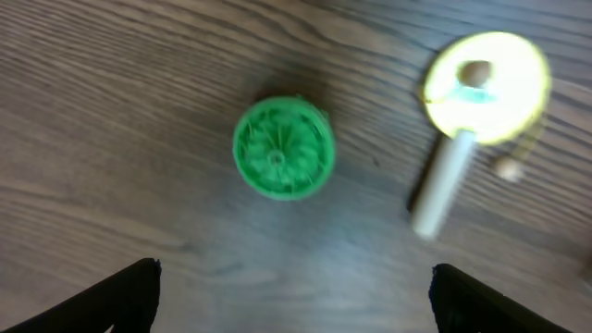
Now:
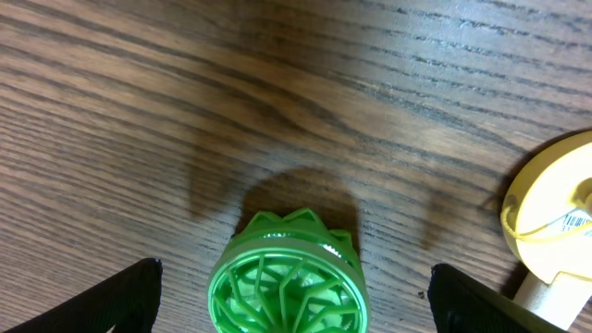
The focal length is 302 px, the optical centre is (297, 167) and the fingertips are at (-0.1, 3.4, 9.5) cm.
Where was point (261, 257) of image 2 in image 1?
[267, 109]
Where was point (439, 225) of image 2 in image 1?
[384, 105]
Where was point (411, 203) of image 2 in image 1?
[365, 89]
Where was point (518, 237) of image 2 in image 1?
[428, 101]
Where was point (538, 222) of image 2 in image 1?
[440, 92]
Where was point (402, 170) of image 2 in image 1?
[359, 66]
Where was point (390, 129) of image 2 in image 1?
[351, 38]
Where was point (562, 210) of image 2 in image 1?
[454, 82]
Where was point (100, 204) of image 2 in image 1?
[162, 97]
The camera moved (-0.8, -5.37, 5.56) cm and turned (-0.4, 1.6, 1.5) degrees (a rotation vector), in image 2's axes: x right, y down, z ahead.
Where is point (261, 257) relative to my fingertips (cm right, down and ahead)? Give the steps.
Match in image 1: (267, 109)
Lens distortion: small
Without the rotation = (267, 109) rotated by (0.4, -1.6, -1.5) degrees = (257, 108)
Shift in y = 108 - 257 = -149 px
Pixels from centre = 108 - 167 = -59 px
Depth = (focal length · move down - pixels from centre · move ahead) / shift = (302 · (-5.37) - (-59) · 5.56) / (-149) = (-1621.74 - (-328.04)) / (-149) = -1293.7 / (-149) = 8.7 cm
Right of the camera = (x - centre x) · depth / focal length = (261 - 297) · 8.7 / 302 = -1.0 cm
Down from the camera = (y - centre y) · depth / focal length = (257 - 167) · 8.7 / 302 = 2.6 cm
From the fingertips = (right, down, depth) - fingertips = (-1.0, 2.6, 8.7) - (-0.1, 3.4, 9.5) = (-0.9, -0.8, -0.8) cm
Between the fingers? maybe
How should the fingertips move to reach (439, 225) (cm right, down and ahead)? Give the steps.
Match in image 1: (384, 105)
Lens distortion: small
Without the rotation = (384, 105) rotated by (0.4, -1.6, -1.5) degrees = (373, 101)
Shift in y = 101 - 225 = -124 px
Pixels from centre = 101 - 167 = -66 px
Depth = (focal length · move down - pixels from centre · move ahead) / shift = (302 · (-5.37) - (-66) · 5.56) / (-124) = (-1621.74 - (-366.96)) / (-124) = -1254.78 / (-124) = 10.1 cm
Right of the camera = (x - centre x) · depth / focal length = (439 - 297) · 10.1 / 302 = 4.7 cm
Down from the camera = (y - centre y) · depth / focal length = (225 - 167) · 10.1 / 302 = 1.9 cm
From the fingertips = (right, down, depth) - fingertips = (4.7, 1.9, 10.1) - (-0.1, 3.4, 9.5) = (4.8, -1.5, 0.6) cm
Between the fingers? maybe
